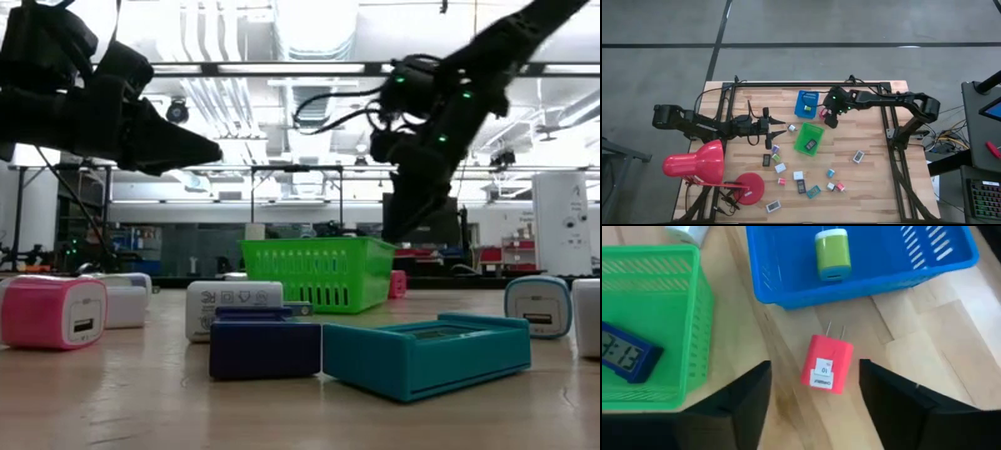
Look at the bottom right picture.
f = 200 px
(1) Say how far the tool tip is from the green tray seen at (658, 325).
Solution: Around 17.2 centimetres.
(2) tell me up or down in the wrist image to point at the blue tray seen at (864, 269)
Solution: Up.
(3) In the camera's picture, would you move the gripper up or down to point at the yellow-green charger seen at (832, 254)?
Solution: Up.
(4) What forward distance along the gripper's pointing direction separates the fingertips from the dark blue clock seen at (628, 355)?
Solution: Around 6.2 centimetres.
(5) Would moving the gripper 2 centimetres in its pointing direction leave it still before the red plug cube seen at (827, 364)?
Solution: Yes.
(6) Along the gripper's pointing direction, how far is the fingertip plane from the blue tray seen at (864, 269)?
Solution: Around 11.2 centimetres.
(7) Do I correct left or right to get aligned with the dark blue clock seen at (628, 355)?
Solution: Left.
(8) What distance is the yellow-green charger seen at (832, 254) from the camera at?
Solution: Around 16.8 centimetres.
